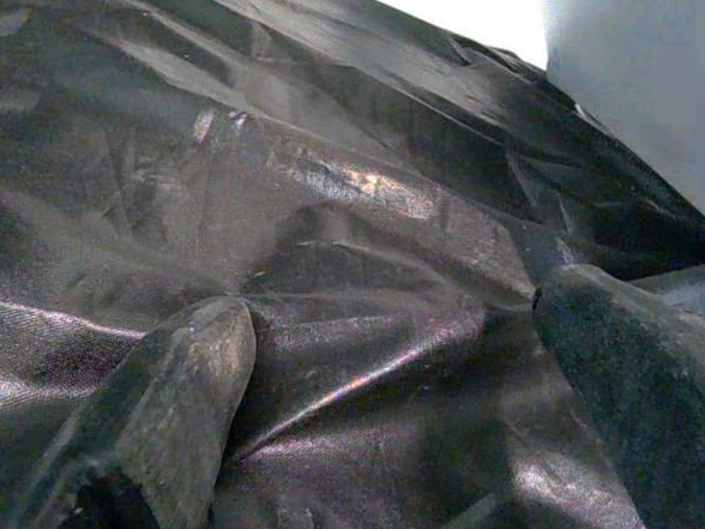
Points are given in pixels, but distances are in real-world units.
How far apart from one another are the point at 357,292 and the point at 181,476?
5.8cm

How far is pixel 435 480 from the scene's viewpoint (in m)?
0.10

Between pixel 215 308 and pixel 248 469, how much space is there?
0.03 m

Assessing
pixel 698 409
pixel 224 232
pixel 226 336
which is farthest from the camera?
pixel 224 232

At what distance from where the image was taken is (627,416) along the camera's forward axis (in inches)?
2.81

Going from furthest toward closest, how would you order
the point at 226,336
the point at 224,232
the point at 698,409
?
the point at 224,232
the point at 226,336
the point at 698,409

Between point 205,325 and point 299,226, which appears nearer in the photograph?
point 205,325

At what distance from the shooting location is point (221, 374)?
0.09 metres

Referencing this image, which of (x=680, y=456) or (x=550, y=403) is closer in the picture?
(x=680, y=456)

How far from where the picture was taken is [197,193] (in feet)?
0.41

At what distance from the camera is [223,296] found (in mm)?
94

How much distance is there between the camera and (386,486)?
0.320ft

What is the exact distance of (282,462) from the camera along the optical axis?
96 millimetres

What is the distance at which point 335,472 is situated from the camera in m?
0.10

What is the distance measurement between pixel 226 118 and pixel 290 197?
30mm

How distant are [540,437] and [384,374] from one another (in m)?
0.04

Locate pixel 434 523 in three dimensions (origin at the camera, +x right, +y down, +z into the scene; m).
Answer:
(0.016, 0.050, 0.094)

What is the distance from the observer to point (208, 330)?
0.08 meters

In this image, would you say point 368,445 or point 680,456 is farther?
point 368,445

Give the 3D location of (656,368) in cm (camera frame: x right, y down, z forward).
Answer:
(4.4, 1.5, 7.1)

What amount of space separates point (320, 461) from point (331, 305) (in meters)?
0.03

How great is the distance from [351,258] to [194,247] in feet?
0.13

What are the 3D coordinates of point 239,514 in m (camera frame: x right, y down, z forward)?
(-0.020, 0.045, 0.088)
